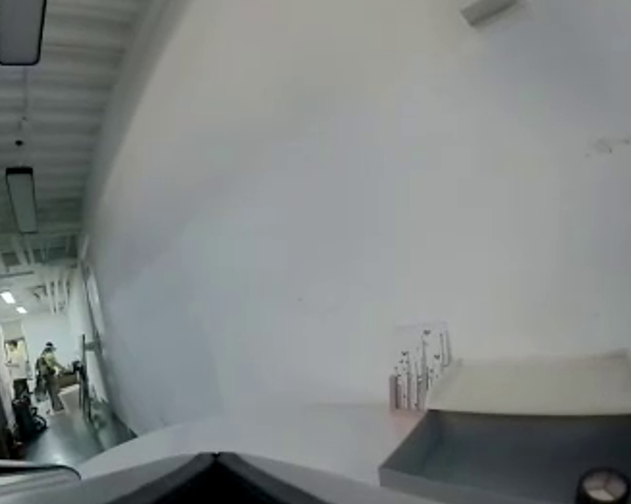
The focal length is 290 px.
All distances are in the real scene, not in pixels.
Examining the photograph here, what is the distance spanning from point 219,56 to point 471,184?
0.764 m

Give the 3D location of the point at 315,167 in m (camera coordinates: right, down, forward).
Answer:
(0.004, -0.169, 0.601)

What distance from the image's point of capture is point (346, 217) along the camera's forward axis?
1.852 ft

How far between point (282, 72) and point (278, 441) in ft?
2.447

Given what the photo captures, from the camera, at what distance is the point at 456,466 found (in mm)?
287

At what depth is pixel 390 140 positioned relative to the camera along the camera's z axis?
50.1cm

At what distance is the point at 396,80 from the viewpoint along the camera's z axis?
1.584 feet

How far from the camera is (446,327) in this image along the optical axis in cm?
44.9

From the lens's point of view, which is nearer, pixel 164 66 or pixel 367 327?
pixel 367 327

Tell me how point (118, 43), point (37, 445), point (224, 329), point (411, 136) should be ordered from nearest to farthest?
point (411, 136)
point (224, 329)
point (118, 43)
point (37, 445)

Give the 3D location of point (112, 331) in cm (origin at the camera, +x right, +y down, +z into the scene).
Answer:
(-164.8, 62.6, 194.8)

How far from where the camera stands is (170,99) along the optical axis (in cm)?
98.8

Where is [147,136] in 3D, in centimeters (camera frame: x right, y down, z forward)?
(-71.7, -56.2, 116.3)

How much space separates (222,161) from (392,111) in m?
0.492

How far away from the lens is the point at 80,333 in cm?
256.0

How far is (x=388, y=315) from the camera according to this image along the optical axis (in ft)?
1.682

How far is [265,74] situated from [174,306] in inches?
34.96

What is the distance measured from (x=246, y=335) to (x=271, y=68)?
0.682 meters

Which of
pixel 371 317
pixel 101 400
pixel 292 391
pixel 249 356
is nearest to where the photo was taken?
pixel 371 317

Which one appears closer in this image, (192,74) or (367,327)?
(367,327)

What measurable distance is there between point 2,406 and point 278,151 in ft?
11.329

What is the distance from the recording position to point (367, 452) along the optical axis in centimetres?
35.3

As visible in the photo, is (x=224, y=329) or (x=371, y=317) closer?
(x=371, y=317)
